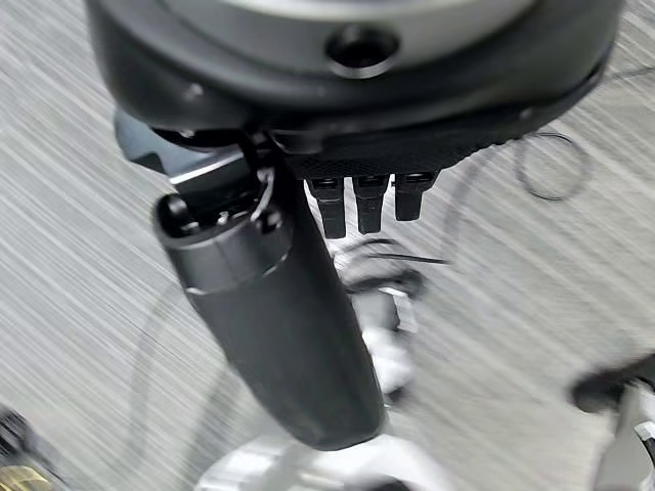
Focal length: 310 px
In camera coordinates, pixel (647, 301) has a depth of 57.6 cm.
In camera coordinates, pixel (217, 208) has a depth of 6.9 cm.
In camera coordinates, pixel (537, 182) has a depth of 56.5 cm.
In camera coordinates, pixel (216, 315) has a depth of 7.8 cm.
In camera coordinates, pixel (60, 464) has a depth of 85.6 cm.
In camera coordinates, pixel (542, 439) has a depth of 64.2 cm.
